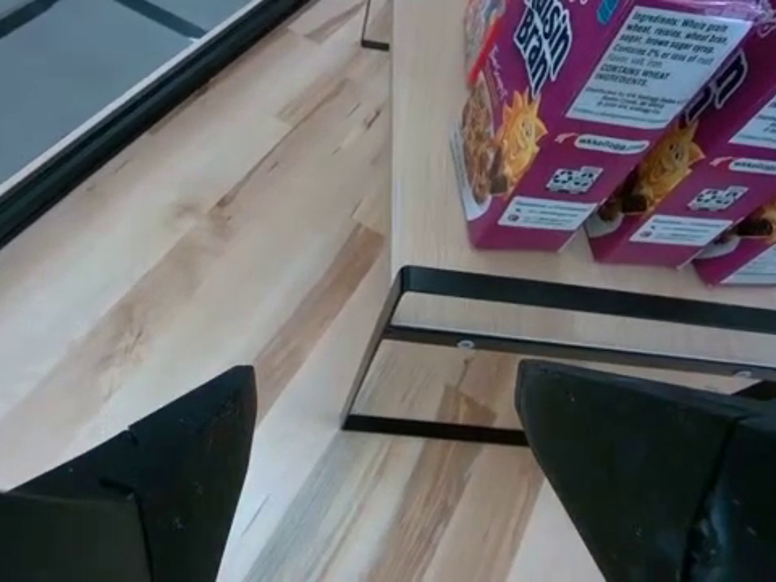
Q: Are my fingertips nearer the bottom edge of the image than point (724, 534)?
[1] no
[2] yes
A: 1
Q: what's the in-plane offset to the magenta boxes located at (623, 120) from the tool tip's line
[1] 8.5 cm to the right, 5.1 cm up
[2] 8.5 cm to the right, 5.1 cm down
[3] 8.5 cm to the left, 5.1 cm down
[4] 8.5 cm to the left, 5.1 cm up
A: 1
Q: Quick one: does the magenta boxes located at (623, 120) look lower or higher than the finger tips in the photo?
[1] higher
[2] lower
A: 1
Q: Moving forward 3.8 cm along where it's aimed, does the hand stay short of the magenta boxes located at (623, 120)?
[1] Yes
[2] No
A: 1
